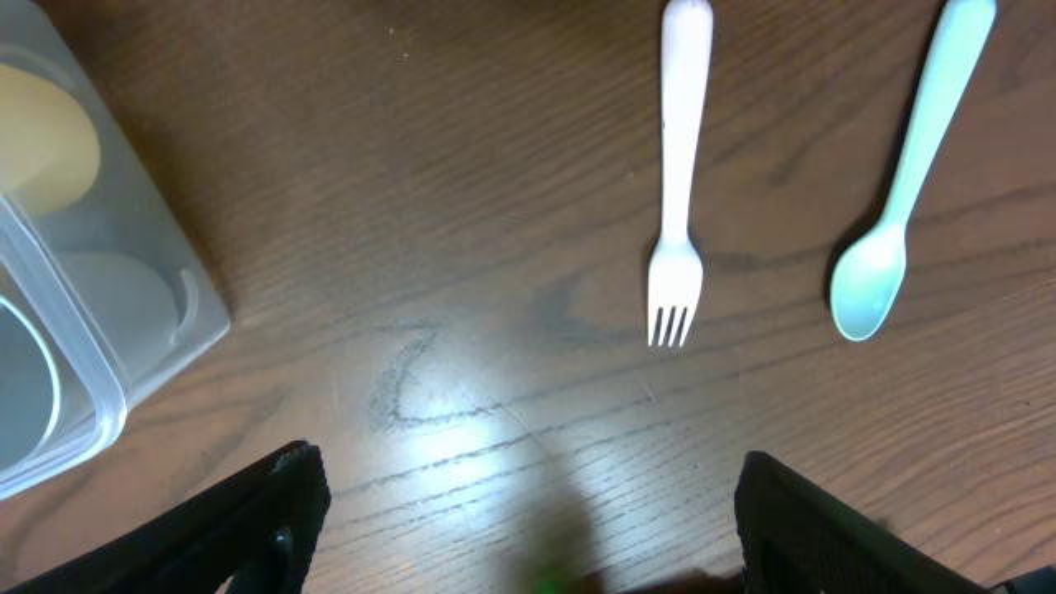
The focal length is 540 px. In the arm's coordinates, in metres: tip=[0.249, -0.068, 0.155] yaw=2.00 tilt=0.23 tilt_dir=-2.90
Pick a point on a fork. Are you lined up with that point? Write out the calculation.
Fork: pixel (677, 266)
Where the gripper would land: (509, 297)
Gap right in the picture ~ 0.078 m
Gap up in the picture ~ 0.017 m
Picture right, in the arm's axes = (cos(yaw), sin(yaw)) = (cos(2.00), sin(2.00)) = (-0.416, 0.909)
Picture up, in the arm's axes = (-sin(yaw), cos(yaw)) = (-0.909, -0.416)
Move = gap right * picture right + gap up * picture up = 0.078 * (-0.416, 0.909) + 0.017 * (-0.909, -0.416) = (-0.048, 0.064) m
Target = tip + move = (0.249, -0.068) + (-0.048, 0.064) = (0.201, -0.004) m
Length of the move = sqrt((-0.048)**2 + 0.064**2) = 0.080 m
Lined up (within 0.02 m)? 0.080 >= 0.02, so no
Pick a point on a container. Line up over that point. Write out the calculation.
Container: pixel (111, 307)
Where the gripper would land: (509, 297)
Gap right in the picture ~ -0.142 m
Gap up in the picture ~ 0.010 m
Picture right, in the arm's axes = (cos(yaw), sin(yaw)) = (cos(2.00), sin(2.00)) = (-0.416, 0.909)
Picture up, in the arm's axes = (-sin(yaw), cos(yaw)) = (-0.909, -0.416)
Move = gap right * picture right + gap up * picture up = -0.142 * (-0.416, 0.909) + 0.010 * (-0.909, -0.416) = (0.050, -0.133) m
Target = tip + move = (0.249, -0.068) + (0.050, -0.133) = (0.299, -0.201) m
Length of the move = sqrt(0.050**2 + (-0.133)**2) = 0.142 m
Lined up before the move (within 0.02 m)? 0.142 >= 0.02, so no
